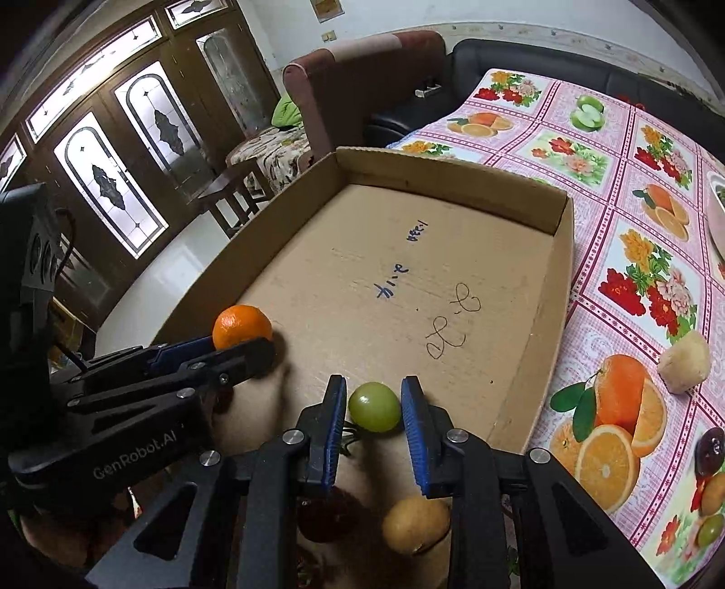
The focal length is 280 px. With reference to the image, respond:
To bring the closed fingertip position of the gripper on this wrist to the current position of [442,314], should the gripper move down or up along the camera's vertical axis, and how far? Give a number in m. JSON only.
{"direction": "up", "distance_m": 0.035}

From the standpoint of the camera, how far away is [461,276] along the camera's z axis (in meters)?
0.16

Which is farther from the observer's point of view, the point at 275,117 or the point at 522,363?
the point at 275,117

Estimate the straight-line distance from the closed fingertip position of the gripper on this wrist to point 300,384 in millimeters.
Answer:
43

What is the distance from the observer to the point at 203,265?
6.077 ft

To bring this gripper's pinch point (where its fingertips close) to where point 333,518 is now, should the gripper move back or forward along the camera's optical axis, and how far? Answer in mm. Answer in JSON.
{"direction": "back", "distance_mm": 39}

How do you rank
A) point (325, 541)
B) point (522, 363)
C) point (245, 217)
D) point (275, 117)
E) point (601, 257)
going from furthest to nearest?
point (275, 117) → point (245, 217) → point (601, 257) → point (522, 363) → point (325, 541)

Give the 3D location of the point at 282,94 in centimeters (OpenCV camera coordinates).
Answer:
(-97.8, -243.0, 230.6)

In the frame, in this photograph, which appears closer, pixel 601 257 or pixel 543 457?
pixel 543 457

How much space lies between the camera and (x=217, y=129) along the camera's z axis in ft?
6.79

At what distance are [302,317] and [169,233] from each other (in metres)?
3.04

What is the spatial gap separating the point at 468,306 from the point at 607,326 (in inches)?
3.64

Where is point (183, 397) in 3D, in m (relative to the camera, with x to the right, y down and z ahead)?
(-0.056, 0.025, 0.067)

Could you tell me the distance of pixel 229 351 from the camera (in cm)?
11.8

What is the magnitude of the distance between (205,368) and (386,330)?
0.312 ft

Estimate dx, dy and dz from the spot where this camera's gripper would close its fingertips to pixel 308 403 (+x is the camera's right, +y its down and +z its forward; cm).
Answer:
(-3.4, 1.2, 1.1)

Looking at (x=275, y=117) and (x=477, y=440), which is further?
(x=275, y=117)

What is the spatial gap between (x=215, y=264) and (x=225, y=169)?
3.05m

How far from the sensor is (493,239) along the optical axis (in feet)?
0.56

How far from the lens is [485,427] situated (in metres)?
0.12

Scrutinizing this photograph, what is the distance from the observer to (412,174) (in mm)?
203

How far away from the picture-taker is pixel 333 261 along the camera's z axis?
0.633 ft

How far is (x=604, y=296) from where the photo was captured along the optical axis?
0.13 m

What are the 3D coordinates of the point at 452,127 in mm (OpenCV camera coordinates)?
(102, -226, 277)

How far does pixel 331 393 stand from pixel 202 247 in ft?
8.00

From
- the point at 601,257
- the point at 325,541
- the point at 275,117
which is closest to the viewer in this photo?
the point at 325,541

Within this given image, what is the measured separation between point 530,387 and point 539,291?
7.2 centimetres
